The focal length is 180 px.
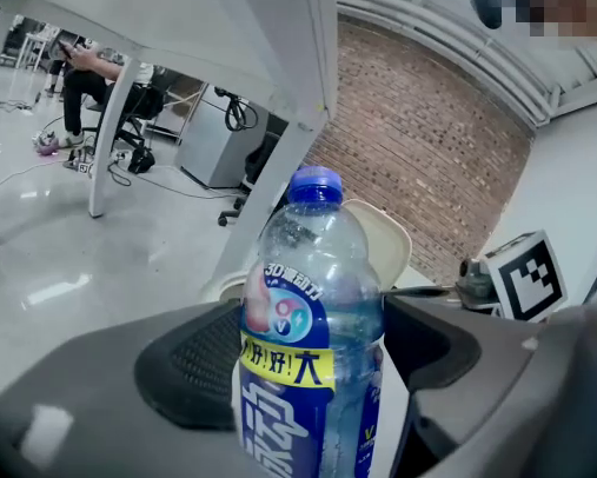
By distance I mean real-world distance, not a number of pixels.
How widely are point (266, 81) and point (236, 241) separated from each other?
34.9cm

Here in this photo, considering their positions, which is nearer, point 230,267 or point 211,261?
point 230,267

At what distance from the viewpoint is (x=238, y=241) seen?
39.0 cm

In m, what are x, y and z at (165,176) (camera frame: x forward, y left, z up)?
(1.241, 1.111, 0.489)

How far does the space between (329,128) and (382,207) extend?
3.163 feet

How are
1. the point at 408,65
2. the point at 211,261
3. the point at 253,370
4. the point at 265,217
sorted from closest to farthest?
the point at 253,370 → the point at 265,217 → the point at 211,261 → the point at 408,65

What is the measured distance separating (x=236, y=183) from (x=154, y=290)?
4.856ft

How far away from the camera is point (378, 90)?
130.4cm

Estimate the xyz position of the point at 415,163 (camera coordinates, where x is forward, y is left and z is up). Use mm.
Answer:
(1403, -1118, 712)

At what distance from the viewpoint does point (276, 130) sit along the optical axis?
3.652ft

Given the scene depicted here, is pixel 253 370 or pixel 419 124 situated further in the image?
pixel 419 124

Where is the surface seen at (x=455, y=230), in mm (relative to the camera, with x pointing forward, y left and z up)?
(1427, -1578, 48)

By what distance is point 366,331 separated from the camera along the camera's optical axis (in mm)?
69

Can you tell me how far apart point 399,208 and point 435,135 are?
32.56 inches

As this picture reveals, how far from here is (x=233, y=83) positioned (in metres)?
0.301

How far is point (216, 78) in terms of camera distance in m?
0.306

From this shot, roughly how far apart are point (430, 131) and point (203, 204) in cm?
214.5

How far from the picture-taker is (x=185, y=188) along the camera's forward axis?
4.204ft

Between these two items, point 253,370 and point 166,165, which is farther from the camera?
point 166,165

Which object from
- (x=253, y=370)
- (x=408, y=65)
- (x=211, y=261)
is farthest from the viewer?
(x=408, y=65)

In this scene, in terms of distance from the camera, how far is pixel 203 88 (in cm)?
178.1

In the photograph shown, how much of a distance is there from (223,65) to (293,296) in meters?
0.492

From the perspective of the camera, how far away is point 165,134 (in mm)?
1952
